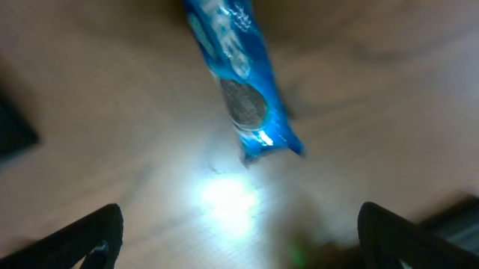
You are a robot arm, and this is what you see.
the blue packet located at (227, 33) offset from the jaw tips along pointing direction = 0.11 m
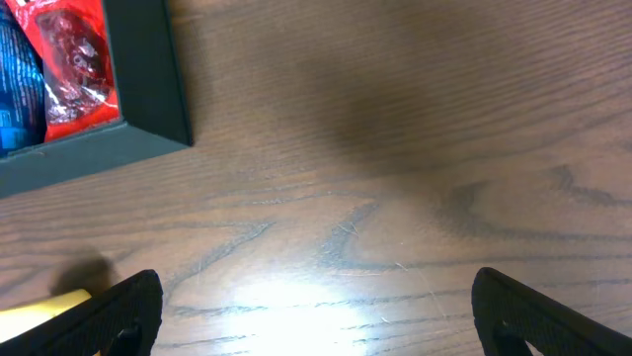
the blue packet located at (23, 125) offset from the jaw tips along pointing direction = 0.17 m
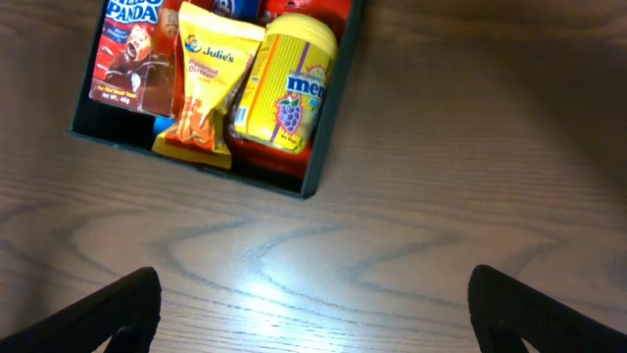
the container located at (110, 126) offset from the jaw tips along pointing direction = 0.20 m
